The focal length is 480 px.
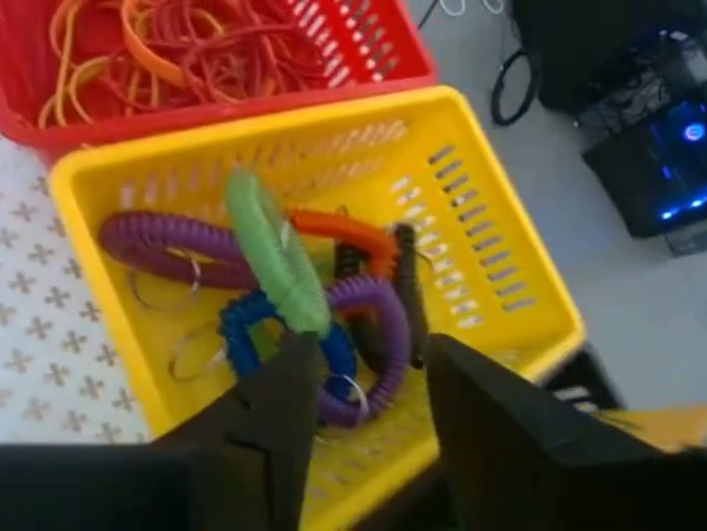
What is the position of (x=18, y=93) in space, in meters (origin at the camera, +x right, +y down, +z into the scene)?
(-0.103, -0.053, 0.141)

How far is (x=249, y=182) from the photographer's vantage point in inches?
5.68

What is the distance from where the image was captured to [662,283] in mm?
2132

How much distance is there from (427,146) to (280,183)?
67 mm

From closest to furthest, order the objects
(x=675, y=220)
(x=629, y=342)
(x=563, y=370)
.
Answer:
(x=563, y=370) → (x=629, y=342) → (x=675, y=220)

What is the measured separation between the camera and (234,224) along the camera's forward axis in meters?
0.14

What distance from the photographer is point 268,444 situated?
0.06m

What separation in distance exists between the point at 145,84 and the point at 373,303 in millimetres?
124

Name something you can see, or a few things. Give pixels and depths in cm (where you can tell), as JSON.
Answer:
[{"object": "green band", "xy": [270, 263]}, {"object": "yellow basket", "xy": [517, 251], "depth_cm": 19.3}]

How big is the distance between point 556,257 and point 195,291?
186.9cm

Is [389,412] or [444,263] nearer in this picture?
[389,412]

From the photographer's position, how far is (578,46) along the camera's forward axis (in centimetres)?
198.2

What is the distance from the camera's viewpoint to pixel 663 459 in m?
0.04

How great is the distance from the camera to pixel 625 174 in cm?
210.9

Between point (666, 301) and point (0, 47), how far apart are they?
2.46 metres

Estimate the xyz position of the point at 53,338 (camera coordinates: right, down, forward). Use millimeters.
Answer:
(-96, 23, 148)

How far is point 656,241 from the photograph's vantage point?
222.3 centimetres

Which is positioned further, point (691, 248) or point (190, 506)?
point (691, 248)
